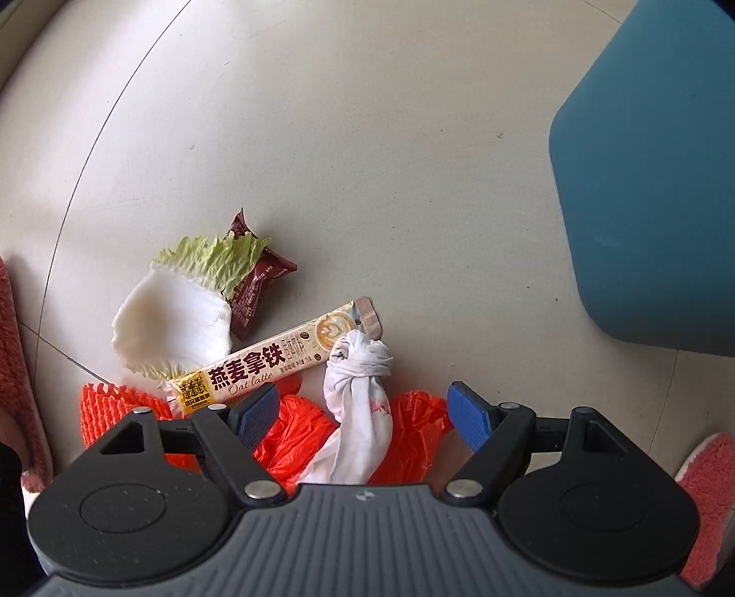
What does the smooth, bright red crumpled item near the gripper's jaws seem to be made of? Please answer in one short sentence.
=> It seems to be made of thin plastic film.
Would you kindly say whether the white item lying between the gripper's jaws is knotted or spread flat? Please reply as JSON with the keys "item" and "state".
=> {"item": "white item", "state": "knotted"}
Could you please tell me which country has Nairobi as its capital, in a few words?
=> Kenya
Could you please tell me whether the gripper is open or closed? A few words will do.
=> It is open.
What's the range from the camera to the orange plastic bag at pixel column 299, row 432, in centimetres?
=> 18.0 centimetres.
